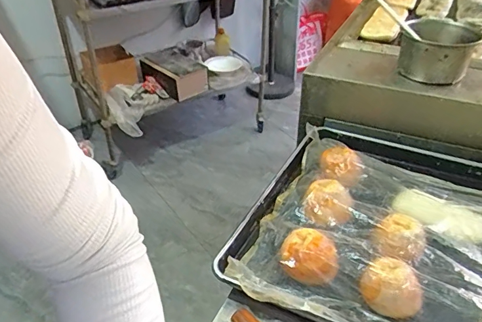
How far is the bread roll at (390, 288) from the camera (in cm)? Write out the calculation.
Opposite edges: (359, 290), (422, 290)
Real size ≈ 7.8 cm
Apparent size = 422 − 359 = 63 px
Focal length ≈ 420 px
Depth = focal length × real size / apparent size = 420 × 7.8 / 63 = 52.0 cm
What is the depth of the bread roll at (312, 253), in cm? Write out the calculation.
Opposite edges: (279, 257), (338, 257)
Real size ≈ 7.7 cm
Apparent size = 338 − 279 = 59 px
Depth = focal length × real size / apparent size = 420 × 7.7 / 59 = 54.8 cm
